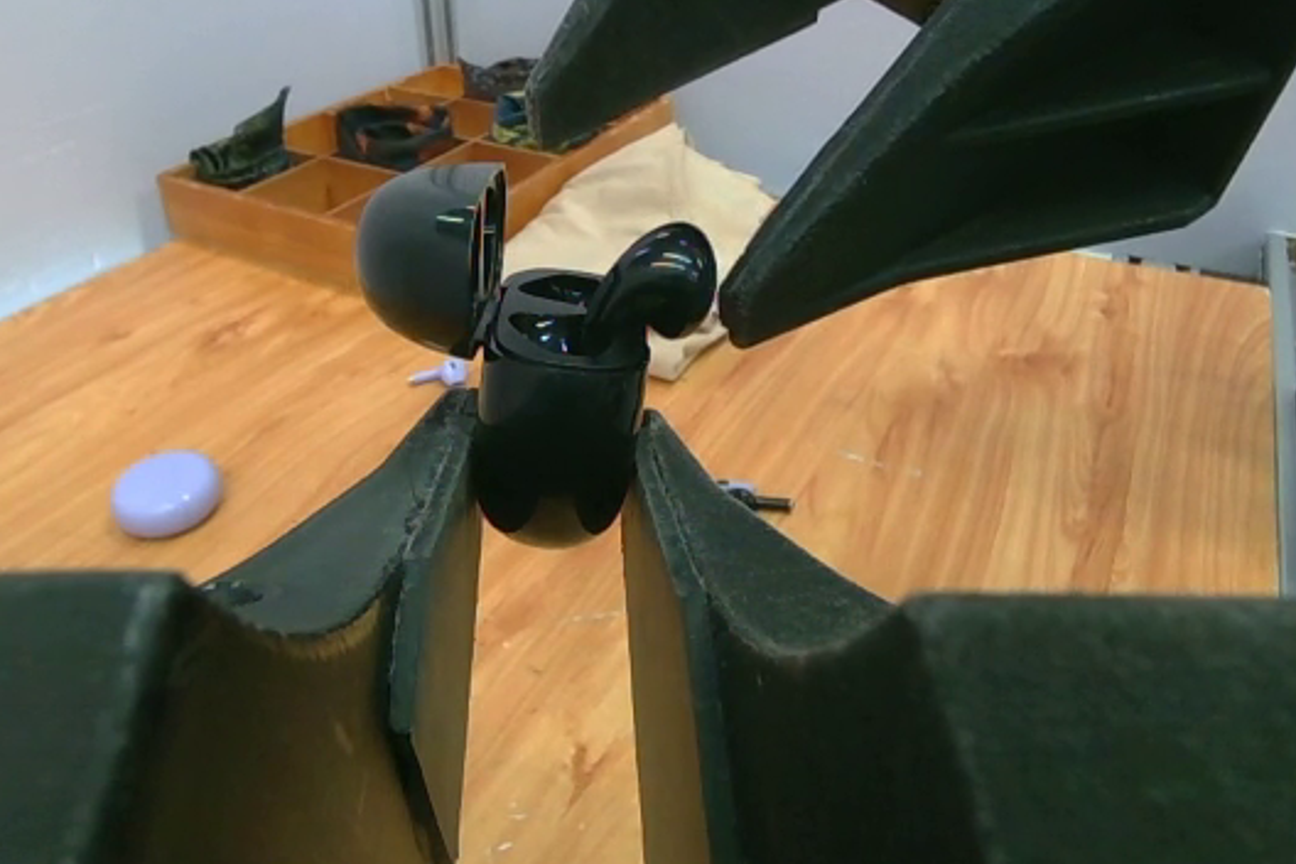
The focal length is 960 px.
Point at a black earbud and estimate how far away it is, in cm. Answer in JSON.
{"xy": [659, 285], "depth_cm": 11.8}
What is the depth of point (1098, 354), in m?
0.544
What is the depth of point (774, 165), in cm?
84.3
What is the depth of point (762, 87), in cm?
81.9
